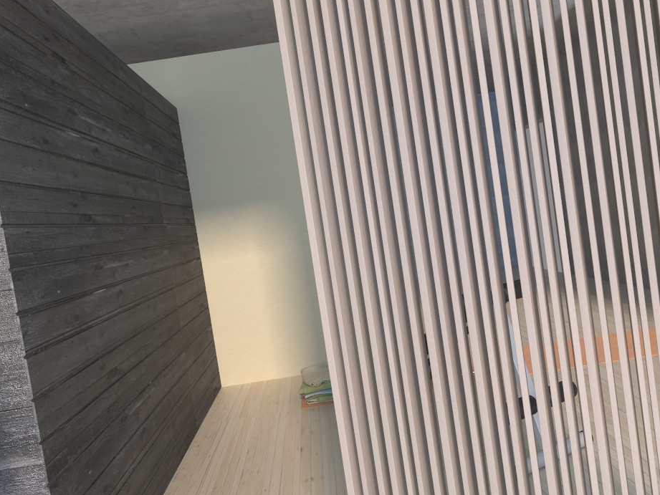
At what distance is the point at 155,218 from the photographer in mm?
3584

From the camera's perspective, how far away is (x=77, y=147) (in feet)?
8.16

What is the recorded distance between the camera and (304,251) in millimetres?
4832

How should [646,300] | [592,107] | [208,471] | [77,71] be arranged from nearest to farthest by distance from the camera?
[592,107], [77,71], [208,471], [646,300]

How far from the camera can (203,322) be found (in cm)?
450

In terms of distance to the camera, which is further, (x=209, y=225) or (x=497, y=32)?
(x=209, y=225)

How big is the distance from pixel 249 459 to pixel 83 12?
10.2ft

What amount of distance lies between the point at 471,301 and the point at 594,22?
0.61 meters

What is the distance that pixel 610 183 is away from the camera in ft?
22.4

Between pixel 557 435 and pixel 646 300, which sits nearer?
pixel 557 435

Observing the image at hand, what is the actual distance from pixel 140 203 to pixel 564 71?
5.94 m

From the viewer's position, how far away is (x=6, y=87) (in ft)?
6.37

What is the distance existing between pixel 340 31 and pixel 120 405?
6.00 ft

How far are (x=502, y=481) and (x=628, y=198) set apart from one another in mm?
650

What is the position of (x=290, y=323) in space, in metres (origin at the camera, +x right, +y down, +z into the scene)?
(-0.30, 0.58, 4.85)

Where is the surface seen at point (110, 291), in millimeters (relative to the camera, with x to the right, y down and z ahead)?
(-908, 181, 2614)

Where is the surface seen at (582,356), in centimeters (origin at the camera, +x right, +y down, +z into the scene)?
(167, 72, 423)

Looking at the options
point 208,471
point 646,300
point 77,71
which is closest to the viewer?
point 77,71

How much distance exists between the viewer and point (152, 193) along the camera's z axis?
3.59 m

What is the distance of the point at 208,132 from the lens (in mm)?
4774

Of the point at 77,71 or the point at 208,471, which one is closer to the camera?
the point at 77,71

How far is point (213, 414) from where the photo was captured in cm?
413

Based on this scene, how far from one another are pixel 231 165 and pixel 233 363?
1.51 meters
